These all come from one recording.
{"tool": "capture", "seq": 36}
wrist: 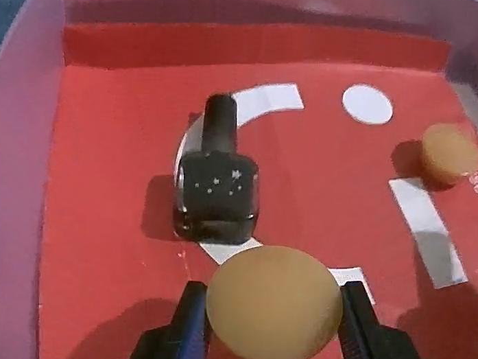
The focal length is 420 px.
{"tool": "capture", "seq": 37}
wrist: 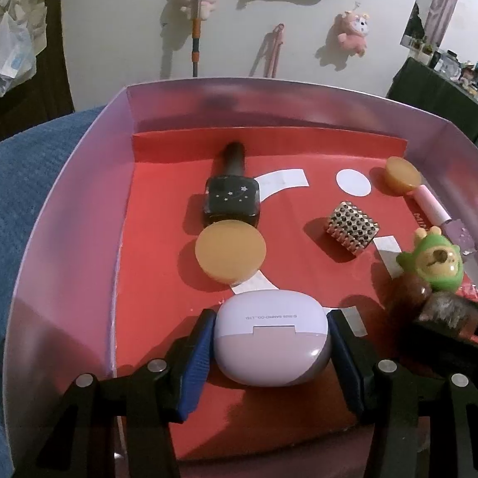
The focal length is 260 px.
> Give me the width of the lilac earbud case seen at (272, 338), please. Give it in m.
0.048 m
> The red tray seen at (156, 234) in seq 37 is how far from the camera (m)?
0.149 m
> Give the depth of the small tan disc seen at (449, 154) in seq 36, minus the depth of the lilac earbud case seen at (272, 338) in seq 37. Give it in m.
0.122 m
